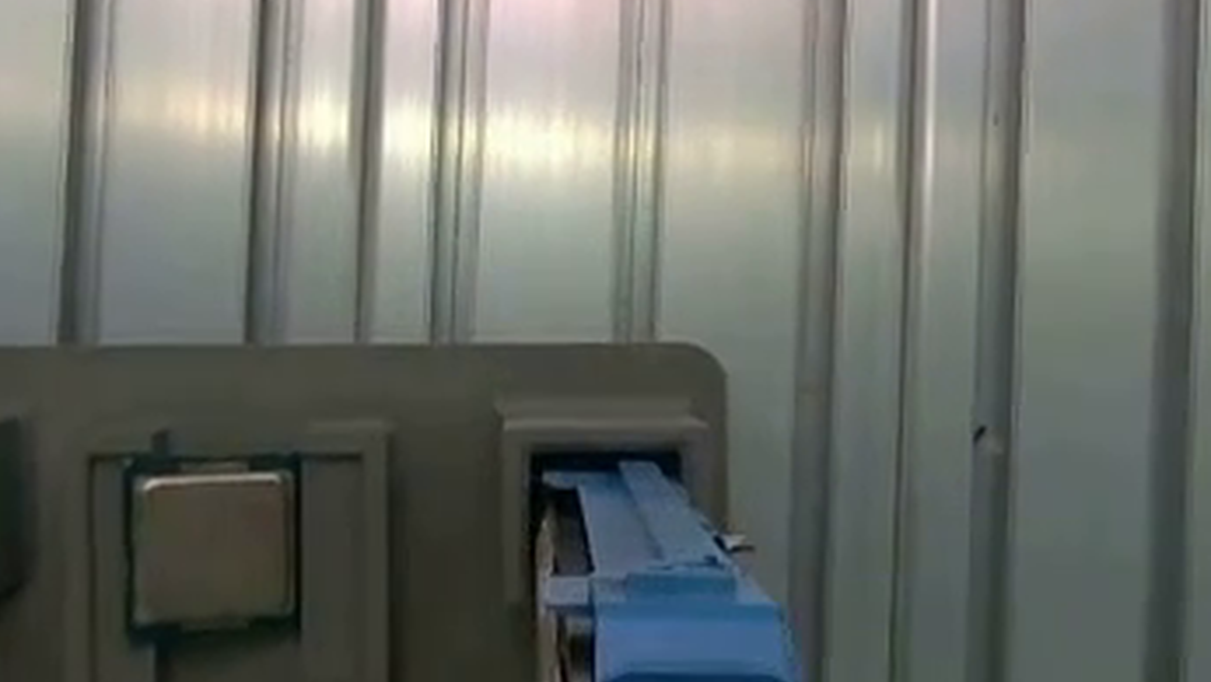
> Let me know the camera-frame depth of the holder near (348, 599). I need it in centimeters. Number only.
28.3
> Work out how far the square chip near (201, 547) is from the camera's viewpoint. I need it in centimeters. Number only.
28.0
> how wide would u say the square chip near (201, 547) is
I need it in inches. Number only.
1.3
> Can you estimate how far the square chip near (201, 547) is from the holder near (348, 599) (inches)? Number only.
1.2
